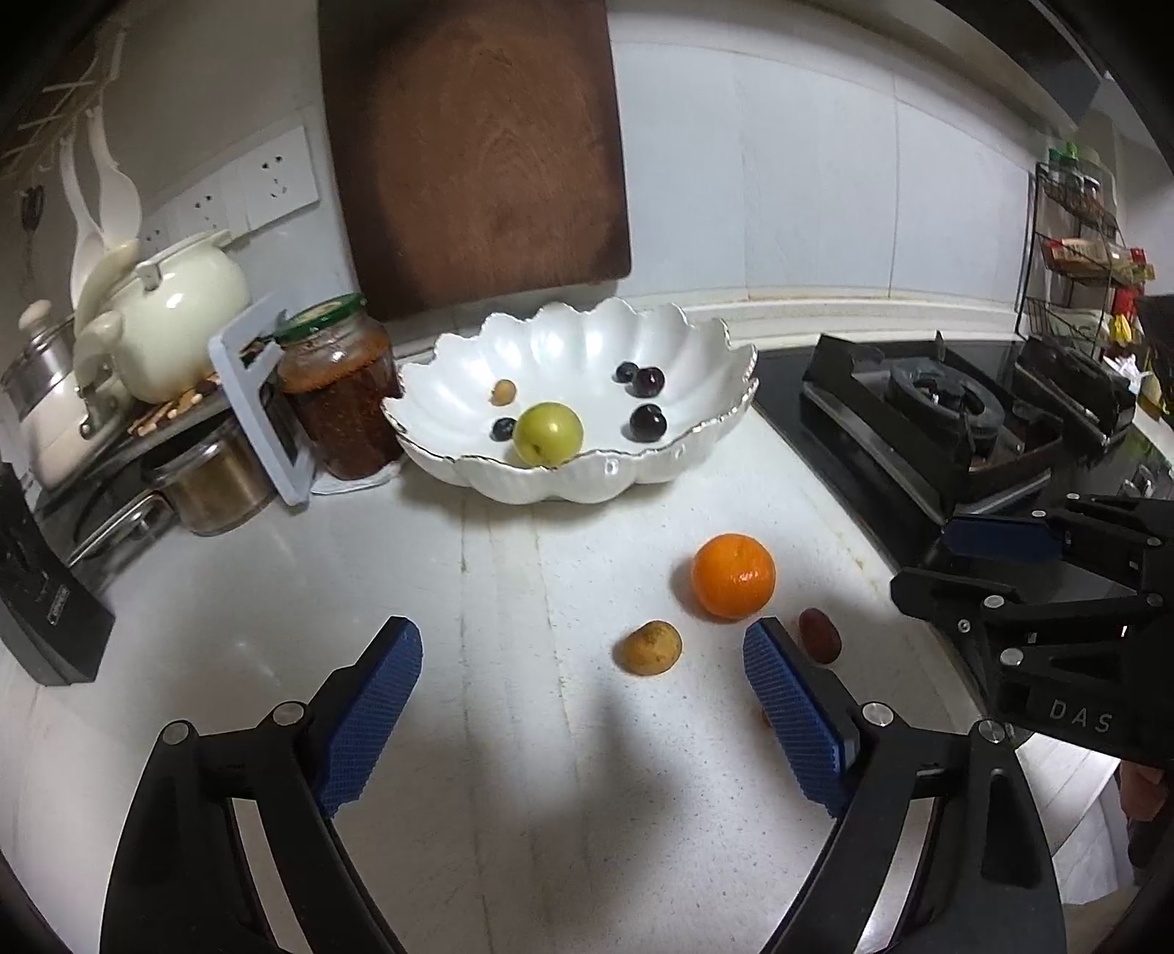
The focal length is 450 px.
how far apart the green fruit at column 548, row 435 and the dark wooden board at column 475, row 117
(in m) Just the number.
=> 0.308
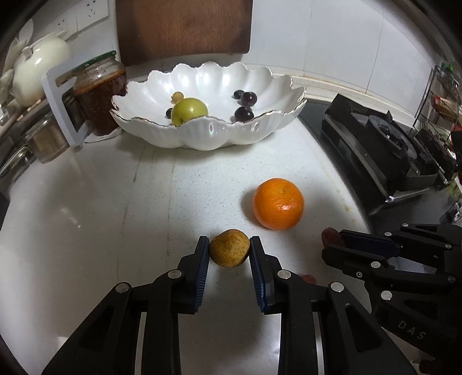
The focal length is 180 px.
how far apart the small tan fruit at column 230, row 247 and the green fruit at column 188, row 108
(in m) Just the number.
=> 0.172
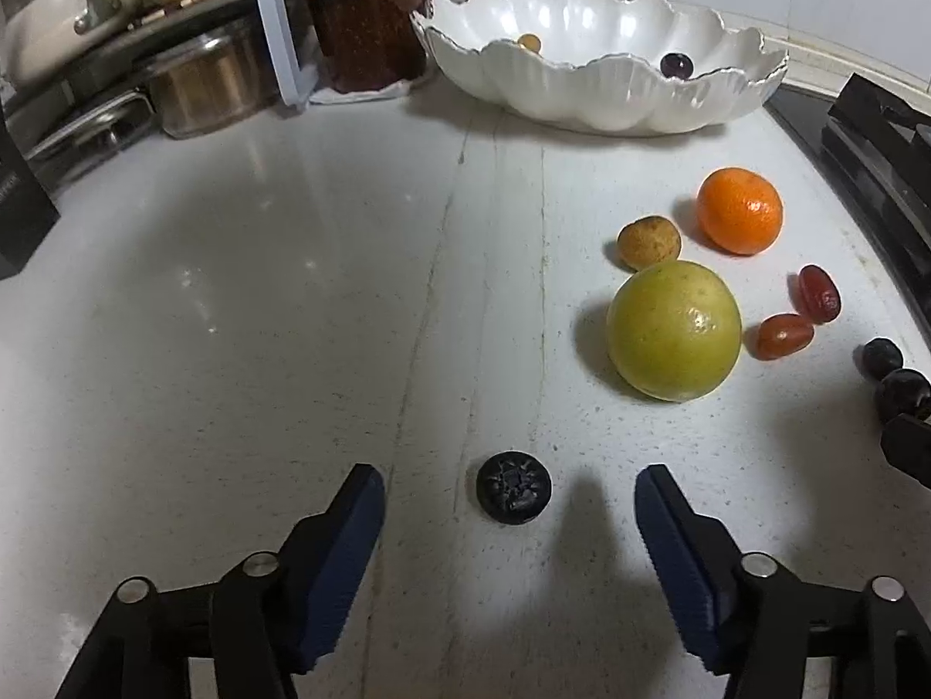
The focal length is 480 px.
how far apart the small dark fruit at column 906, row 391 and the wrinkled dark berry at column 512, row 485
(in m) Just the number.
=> 0.160
